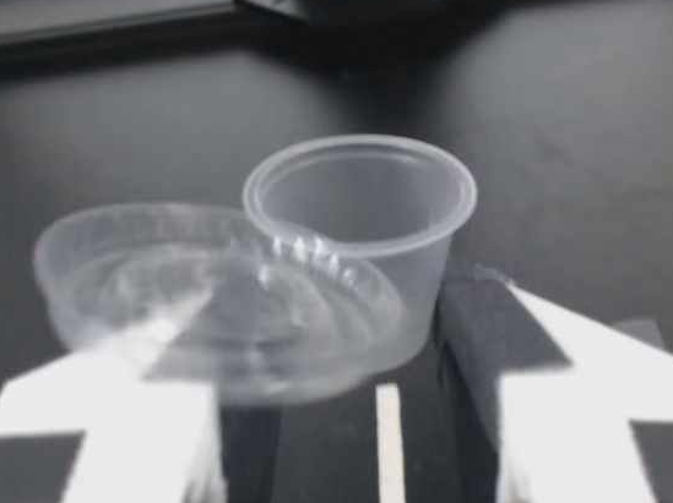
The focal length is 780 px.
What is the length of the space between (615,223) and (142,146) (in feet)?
0.918

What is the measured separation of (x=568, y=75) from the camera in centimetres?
45.1

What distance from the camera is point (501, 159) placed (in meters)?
0.408

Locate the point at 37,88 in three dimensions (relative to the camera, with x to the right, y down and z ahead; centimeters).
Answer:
(-21.0, -11.5, 55.8)

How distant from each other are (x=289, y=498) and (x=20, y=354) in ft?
0.522

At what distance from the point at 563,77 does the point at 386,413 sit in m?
0.243

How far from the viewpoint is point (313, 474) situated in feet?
0.986

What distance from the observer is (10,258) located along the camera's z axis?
0.426m

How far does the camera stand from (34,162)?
0.489 metres

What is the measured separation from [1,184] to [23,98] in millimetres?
99

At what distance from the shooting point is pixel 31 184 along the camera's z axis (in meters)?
0.472

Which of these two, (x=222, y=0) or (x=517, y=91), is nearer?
(x=517, y=91)

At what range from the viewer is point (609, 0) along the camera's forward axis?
0.503 m

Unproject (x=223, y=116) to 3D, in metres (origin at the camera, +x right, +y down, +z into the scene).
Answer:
(-0.070, -0.083, 0.486)

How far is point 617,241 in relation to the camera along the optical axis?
352 millimetres

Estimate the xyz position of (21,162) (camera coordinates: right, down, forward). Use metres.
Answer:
(-0.195, -0.056, 0.492)

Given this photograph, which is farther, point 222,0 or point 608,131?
point 222,0

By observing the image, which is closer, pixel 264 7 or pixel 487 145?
pixel 487 145

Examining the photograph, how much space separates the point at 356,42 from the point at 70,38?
21.7 centimetres

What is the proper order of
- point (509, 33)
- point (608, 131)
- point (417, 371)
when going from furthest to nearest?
point (509, 33) > point (608, 131) > point (417, 371)

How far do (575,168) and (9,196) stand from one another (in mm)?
323

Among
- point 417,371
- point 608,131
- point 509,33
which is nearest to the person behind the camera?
point 417,371

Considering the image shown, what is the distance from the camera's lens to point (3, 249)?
0.433 m
